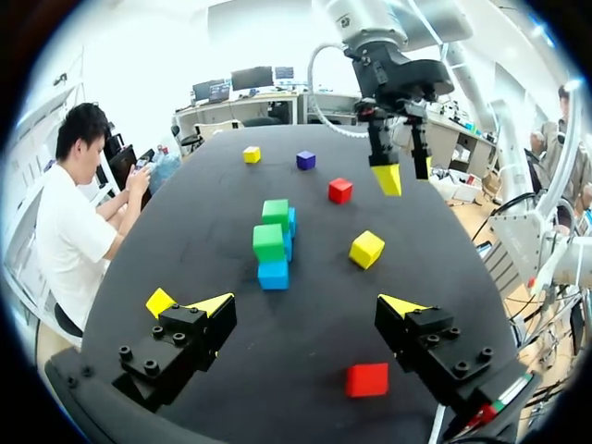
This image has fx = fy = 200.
Camera-to-point at (284, 303) range?

20.8 centimetres

What's the range from the camera to the point at (420, 288)?

21.4 centimetres

From the point at (331, 309), how far is the point at (337, 245)?

9.5 centimetres

Judge whether the point at (252, 319) lies more than 8 centimetres away from the camera. True or false?

true

quick q: the point at (182, 136) under 100 centimetres from the cam? True or false?

false

